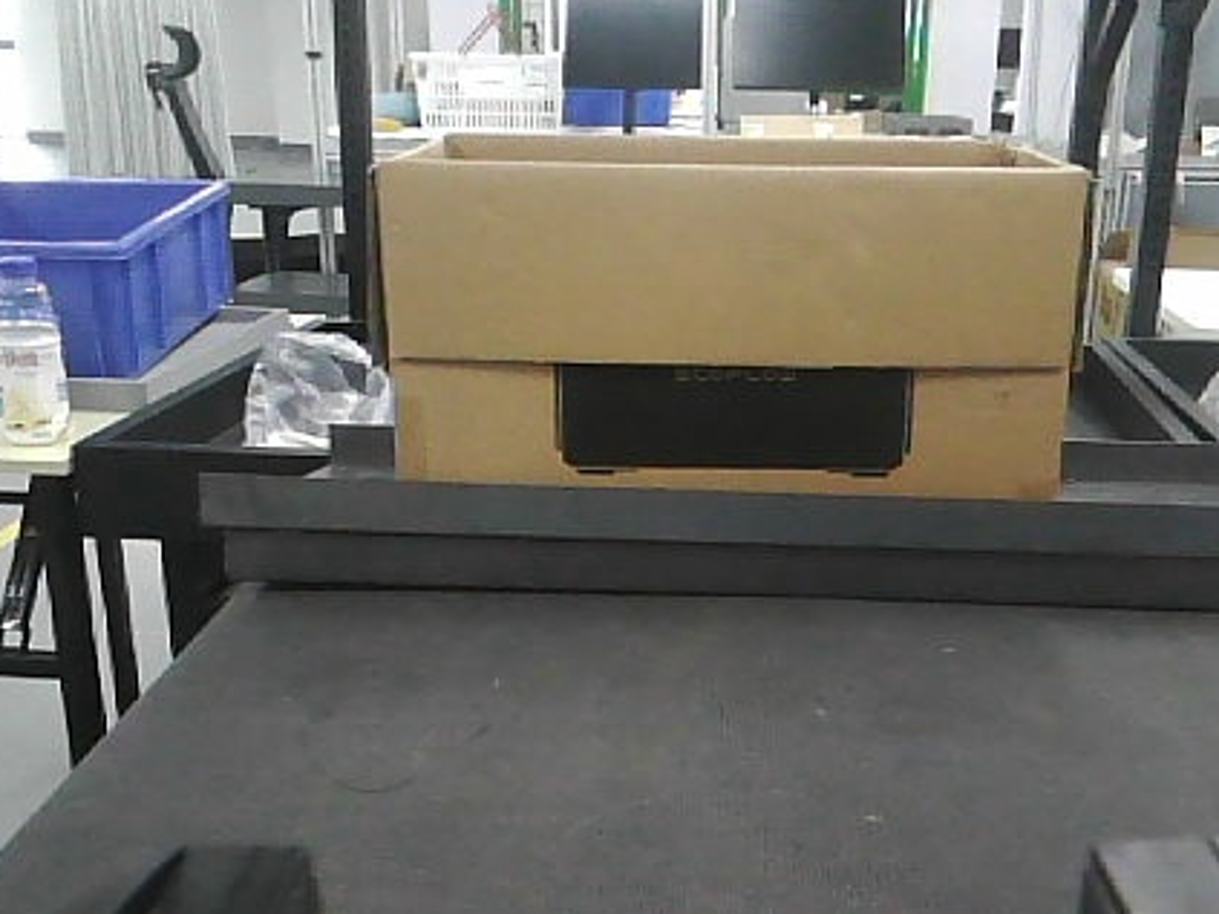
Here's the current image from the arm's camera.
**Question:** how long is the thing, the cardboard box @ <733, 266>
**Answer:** 450 mm

